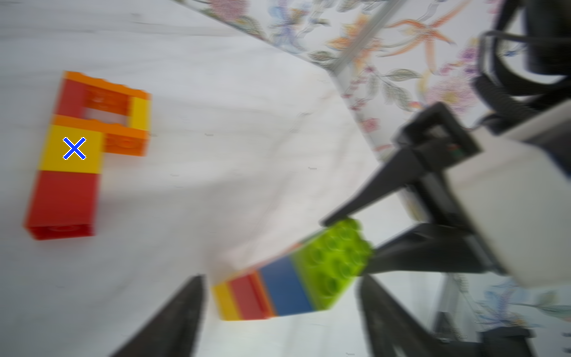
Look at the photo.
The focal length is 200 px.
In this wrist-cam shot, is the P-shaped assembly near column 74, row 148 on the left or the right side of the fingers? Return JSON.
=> {"value": "left"}
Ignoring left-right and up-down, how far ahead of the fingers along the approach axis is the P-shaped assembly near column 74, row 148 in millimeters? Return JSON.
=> {"value_mm": 88}
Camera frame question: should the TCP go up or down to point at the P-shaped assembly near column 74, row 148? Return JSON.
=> {"value": "up"}
